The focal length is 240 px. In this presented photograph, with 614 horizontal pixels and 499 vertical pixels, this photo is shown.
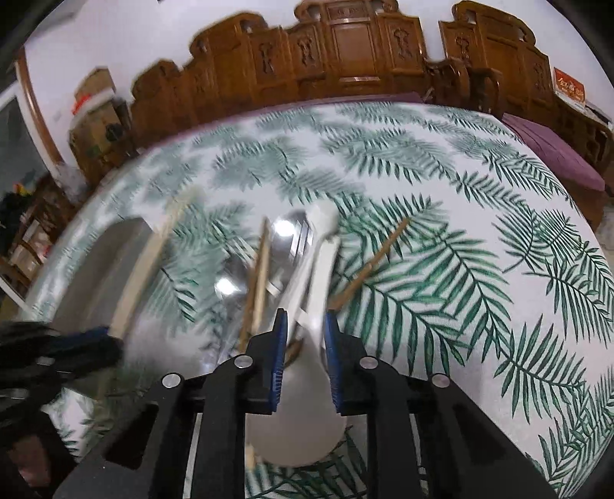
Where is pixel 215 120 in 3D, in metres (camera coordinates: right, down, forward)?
(-0.553, -0.850, 1.200)

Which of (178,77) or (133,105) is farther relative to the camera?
(133,105)

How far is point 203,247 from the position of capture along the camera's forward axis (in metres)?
0.240

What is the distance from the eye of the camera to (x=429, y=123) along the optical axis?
34.9cm

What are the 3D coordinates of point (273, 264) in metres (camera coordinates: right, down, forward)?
(-0.027, 0.005, 0.200)

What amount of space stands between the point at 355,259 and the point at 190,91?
1621 millimetres

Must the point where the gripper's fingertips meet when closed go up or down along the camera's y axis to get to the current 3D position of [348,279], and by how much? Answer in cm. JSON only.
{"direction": "up", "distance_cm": 2.1}

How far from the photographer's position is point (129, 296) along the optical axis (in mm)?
187

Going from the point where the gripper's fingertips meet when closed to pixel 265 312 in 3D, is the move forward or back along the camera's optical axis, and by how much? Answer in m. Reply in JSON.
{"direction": "forward", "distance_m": 0.038}

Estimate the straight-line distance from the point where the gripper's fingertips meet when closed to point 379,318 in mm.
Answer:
53

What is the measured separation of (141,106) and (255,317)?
2054mm

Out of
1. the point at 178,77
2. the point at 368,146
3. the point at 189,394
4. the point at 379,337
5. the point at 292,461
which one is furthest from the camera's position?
the point at 178,77

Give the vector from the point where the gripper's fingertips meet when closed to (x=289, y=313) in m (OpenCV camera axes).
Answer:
(-0.012, 0.002, 0.034)

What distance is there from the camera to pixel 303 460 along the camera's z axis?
86 millimetres

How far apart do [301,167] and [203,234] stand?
6.14 inches

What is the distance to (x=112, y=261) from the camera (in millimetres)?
258

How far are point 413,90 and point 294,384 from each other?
4.051 feet

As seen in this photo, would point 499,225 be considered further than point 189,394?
Yes

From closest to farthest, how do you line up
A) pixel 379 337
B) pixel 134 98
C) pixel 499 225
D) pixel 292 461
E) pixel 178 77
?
pixel 292 461
pixel 379 337
pixel 499 225
pixel 178 77
pixel 134 98

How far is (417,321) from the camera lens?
143 mm

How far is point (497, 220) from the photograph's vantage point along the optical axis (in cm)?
17.8

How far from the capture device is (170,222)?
295 millimetres

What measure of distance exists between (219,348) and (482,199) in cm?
29.3

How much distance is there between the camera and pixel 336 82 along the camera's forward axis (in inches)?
36.20

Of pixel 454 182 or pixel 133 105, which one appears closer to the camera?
pixel 454 182

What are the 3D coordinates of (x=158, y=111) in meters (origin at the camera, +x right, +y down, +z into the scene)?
(-1.076, -1.079, 1.228)

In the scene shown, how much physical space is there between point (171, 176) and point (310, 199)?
1.178 ft
